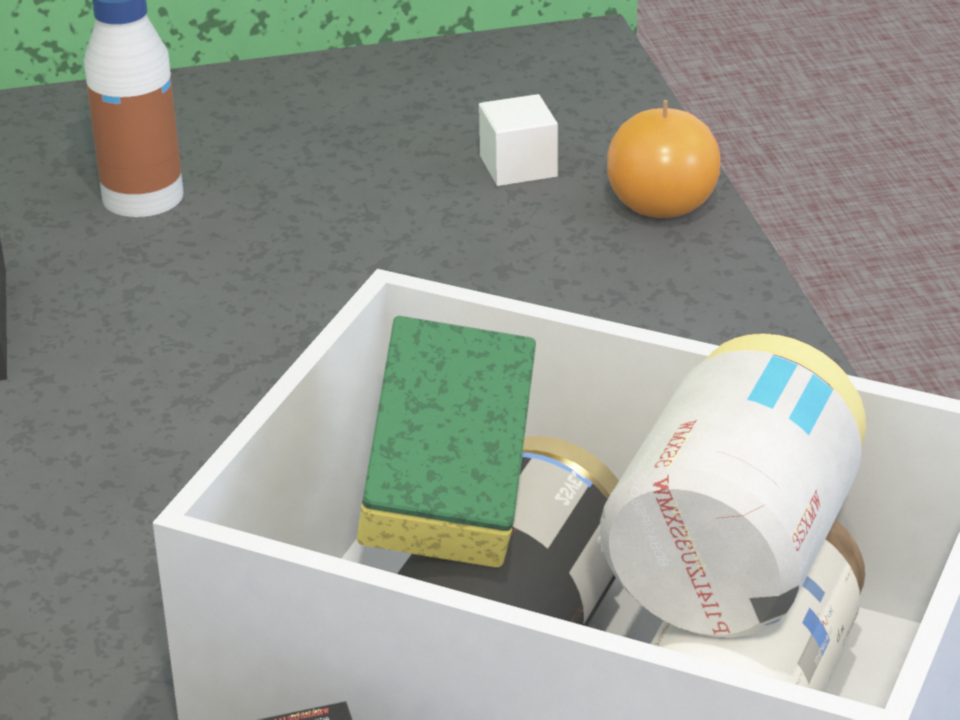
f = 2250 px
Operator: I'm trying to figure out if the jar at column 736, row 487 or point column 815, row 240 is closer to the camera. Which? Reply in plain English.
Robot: Going with the jar at column 736, row 487.
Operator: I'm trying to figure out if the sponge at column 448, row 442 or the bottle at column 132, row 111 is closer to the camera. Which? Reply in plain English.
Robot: Going with the sponge.
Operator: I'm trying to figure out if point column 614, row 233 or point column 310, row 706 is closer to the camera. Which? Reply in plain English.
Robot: Going with point column 310, row 706.
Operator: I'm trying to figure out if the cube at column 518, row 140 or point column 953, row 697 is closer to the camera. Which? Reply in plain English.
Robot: Going with point column 953, row 697.
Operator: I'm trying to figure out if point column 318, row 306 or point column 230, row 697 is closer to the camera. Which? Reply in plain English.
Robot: Going with point column 230, row 697.
